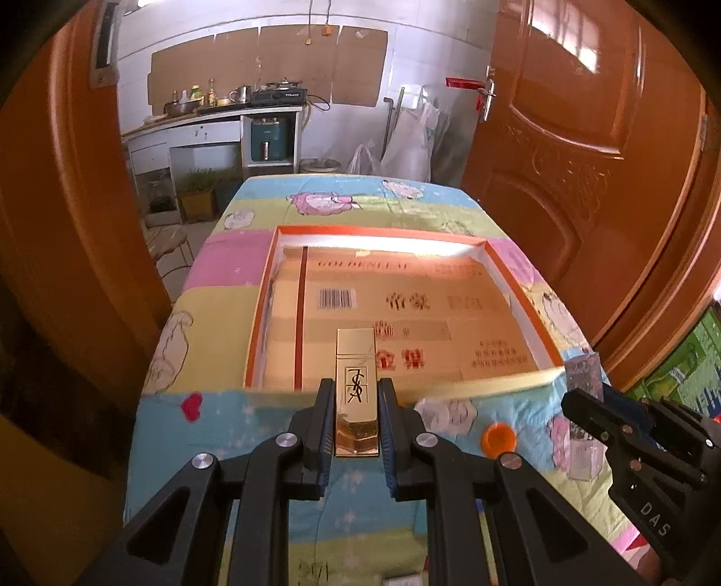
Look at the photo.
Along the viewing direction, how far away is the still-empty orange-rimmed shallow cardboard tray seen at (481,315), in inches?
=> 11.7 inches
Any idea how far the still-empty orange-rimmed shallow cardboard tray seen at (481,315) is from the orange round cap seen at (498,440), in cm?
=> 14.9 centimetres
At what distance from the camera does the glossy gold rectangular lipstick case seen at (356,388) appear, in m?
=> 0.113 metres
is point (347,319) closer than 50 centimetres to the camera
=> yes
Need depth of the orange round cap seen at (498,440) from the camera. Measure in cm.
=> 19.5 centimetres
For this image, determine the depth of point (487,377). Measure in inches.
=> 9.7 inches
